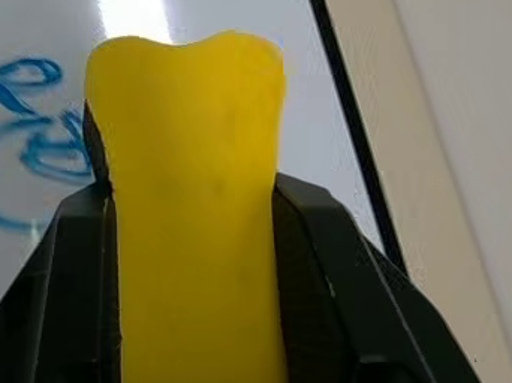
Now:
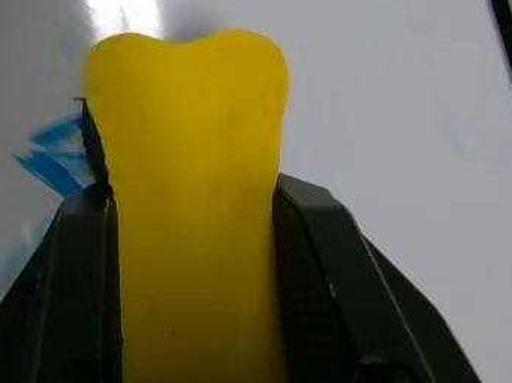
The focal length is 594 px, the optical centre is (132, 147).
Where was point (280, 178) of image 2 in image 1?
on the gripper
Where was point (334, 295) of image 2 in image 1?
on the gripper
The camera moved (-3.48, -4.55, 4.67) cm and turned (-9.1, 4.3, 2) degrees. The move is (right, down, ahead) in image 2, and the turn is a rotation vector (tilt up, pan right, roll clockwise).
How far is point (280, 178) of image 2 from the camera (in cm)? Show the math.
Match in image 1: it moves with the camera, so can't triangulate
Estimated depth ~ 9.2 cm
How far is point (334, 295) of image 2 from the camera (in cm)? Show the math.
Match in image 1: it moves with the camera, so can't triangulate
Estimated depth ~ 6.7 cm
